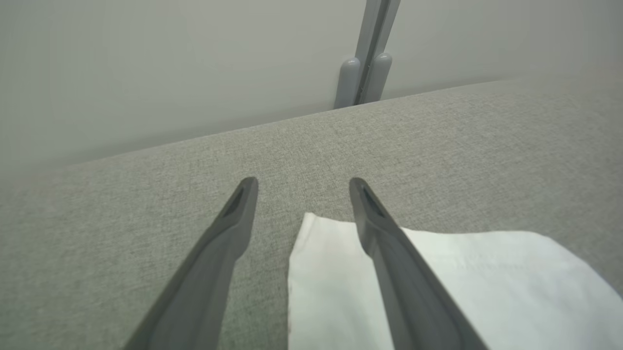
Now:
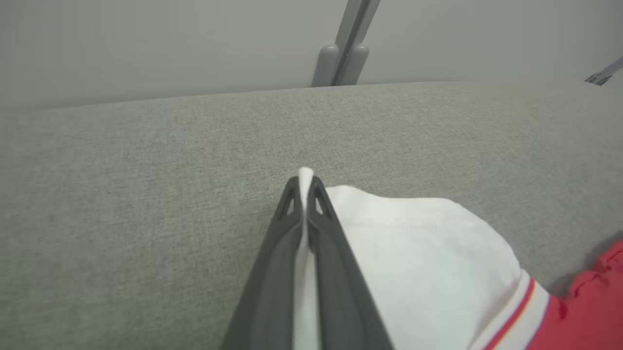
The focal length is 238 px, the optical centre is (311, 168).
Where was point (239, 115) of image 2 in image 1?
[261, 152]
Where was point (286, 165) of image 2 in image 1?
[313, 204]
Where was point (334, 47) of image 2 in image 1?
[354, 61]
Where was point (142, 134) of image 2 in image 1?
[164, 183]
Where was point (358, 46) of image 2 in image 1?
[380, 56]
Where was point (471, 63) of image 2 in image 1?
[507, 56]
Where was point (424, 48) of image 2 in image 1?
[451, 47]
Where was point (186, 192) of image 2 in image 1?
hidden
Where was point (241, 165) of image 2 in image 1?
[265, 210]
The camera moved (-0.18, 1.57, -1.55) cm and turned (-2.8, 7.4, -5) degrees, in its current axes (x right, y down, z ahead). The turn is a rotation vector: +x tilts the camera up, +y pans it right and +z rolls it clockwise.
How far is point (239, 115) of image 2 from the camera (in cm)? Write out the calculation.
Same point in image 1: (261, 152)
Lens distortion: small
Without the rotation = (261, 152) rotated by (2.8, -7.4, 5) degrees = (230, 134)
Shift in y = 134 - 115 = 19 px
Pixels from centre = 134 - 168 = -34 px
Depth = (focal length * move down - pixels from centre * move ahead) / shift = (238 * 1.57 - (-34) * (-1.55)) / 19 = (373.66 - 52.7) / 19 = 320.96 / 19 = 16.9 cm
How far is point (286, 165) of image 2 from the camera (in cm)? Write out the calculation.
Same point in image 1: (313, 204)
Lens distortion: small
Without the rotation = (313, 204) rotated by (2.8, -7.4, 5) degrees = (280, 191)
Shift in y = 191 - 165 = 26 px
Pixels from centre = 191 - 168 = 23 px
Depth = (focal length * move down - pixels from centre * move ahead) / shift = (238 * 1.57 - 23 * (-1.55)) / 26 = (373.66 - (-35.65)) / 26 = 409.31 / 26 = 15.7 cm
